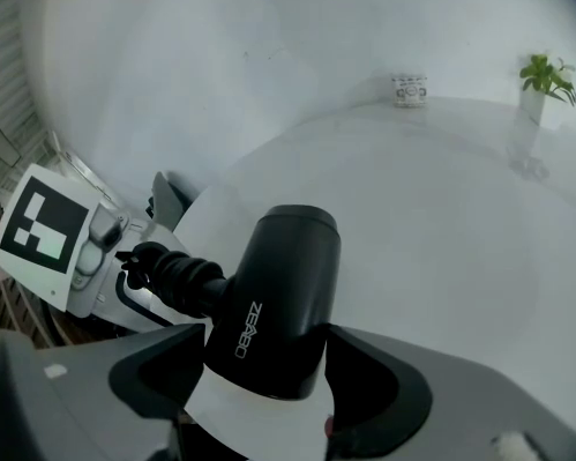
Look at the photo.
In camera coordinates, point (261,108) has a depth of 47.7 cm.
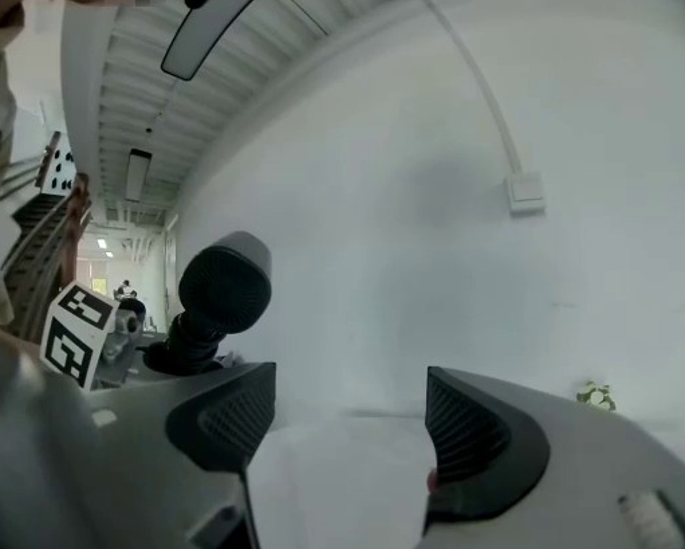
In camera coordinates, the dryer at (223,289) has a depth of 14.1 cm.
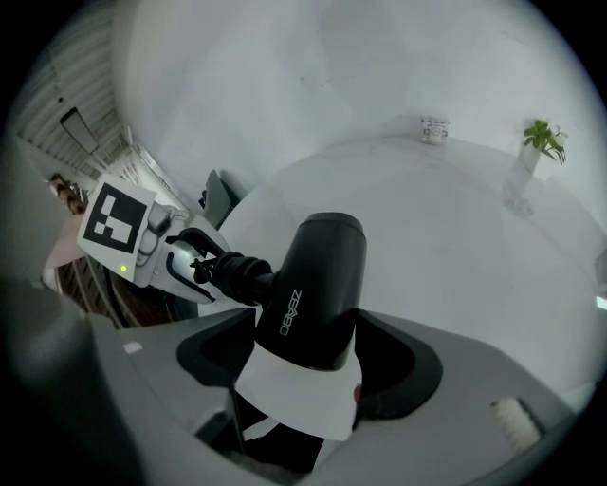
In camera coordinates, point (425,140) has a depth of 26.3 cm.
